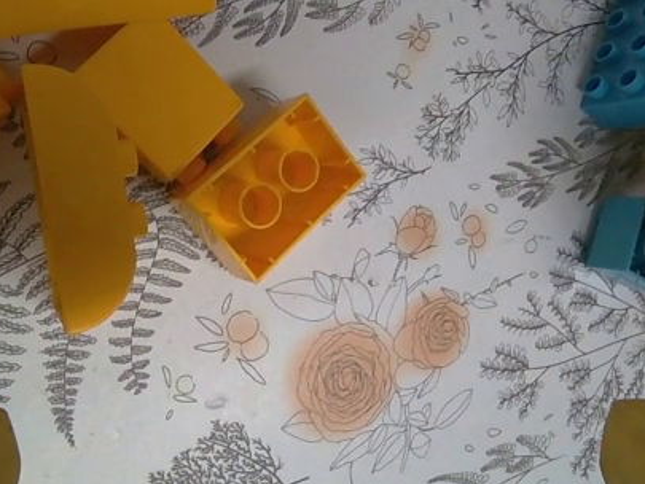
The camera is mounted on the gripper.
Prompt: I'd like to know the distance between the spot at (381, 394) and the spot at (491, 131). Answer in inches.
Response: Just about 4.2 in.

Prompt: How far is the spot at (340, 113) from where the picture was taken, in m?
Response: 0.210 m, roughly.

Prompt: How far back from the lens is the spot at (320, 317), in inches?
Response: Roughly 8.3 in.

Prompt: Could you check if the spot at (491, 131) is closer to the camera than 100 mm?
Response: no

